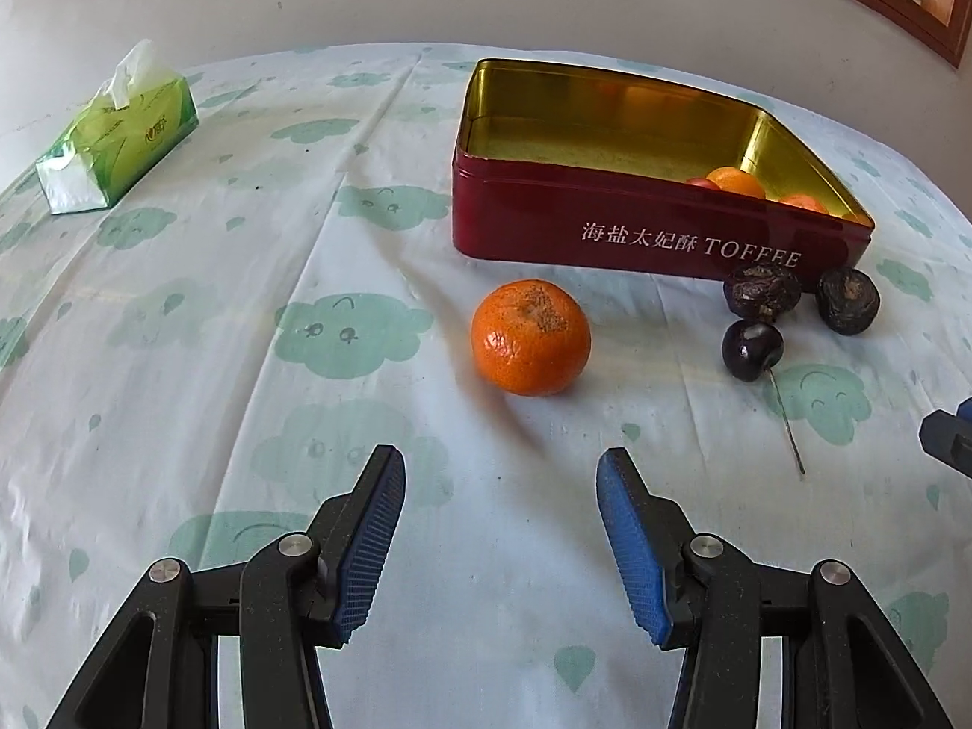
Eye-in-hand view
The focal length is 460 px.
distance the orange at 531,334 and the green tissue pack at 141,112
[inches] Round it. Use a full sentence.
The real-world distance between the orange at 531,334 and the green tissue pack at 141,112 is approximately 14 inches.

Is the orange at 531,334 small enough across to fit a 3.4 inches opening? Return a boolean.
True

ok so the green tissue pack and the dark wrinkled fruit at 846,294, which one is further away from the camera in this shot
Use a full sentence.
Of the green tissue pack and the dark wrinkled fruit at 846,294, the camera is farther from the green tissue pack.

